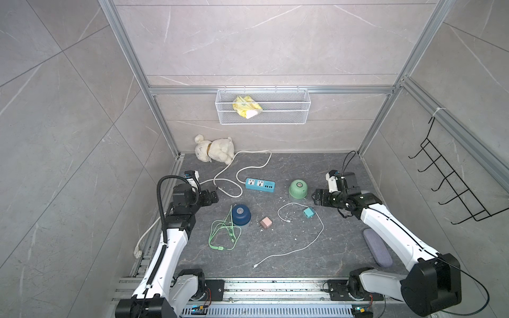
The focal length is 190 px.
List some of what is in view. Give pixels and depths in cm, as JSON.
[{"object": "thin white USB cable", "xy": [319, 217], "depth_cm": 94.5}, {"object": "cream plush toy", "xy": [224, 148], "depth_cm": 111.2}, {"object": "white wire mesh basket", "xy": [290, 104], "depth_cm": 92.9}, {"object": "yellow crumpled bag", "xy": [246, 106], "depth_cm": 86.5}]
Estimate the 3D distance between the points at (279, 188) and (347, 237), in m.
0.40
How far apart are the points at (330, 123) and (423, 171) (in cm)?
49.4
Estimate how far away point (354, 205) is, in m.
0.59
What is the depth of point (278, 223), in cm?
93.2
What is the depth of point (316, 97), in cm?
99.1
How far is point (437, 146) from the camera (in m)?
0.75
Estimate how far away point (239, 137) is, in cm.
118.3
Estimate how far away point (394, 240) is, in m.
0.48
